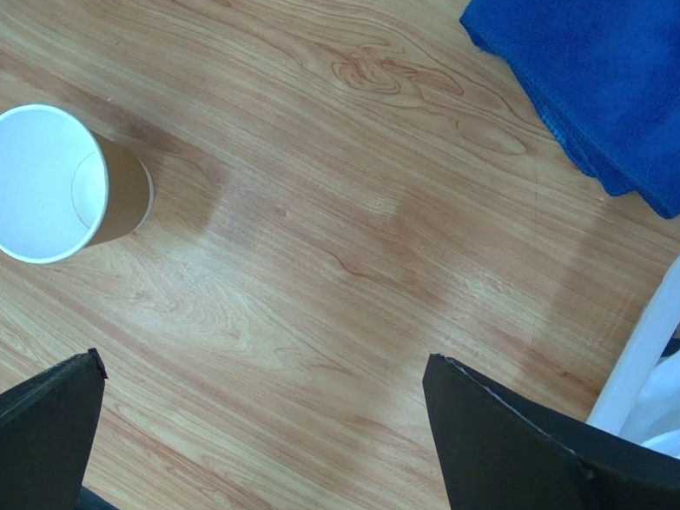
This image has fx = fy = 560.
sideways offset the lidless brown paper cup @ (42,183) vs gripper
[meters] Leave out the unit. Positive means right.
-0.146
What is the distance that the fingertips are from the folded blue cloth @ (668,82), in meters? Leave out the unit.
0.286
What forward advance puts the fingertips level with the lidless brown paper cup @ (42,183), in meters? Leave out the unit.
0.212
